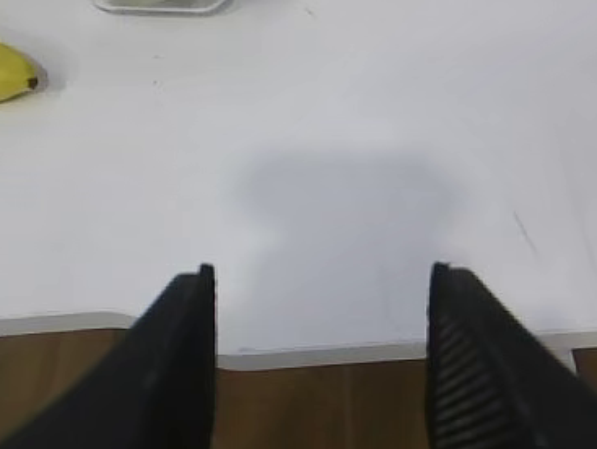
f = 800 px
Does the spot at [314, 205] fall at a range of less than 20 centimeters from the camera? no
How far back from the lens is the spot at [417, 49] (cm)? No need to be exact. 40 centimeters, roughly.
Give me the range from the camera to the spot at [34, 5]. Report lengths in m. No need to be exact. 0.45 meters.
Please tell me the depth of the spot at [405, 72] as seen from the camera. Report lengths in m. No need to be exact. The spot at [405, 72] sits about 0.40 meters away.
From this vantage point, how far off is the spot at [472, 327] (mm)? Maybe 98 millimeters.
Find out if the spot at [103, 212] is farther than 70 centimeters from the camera no
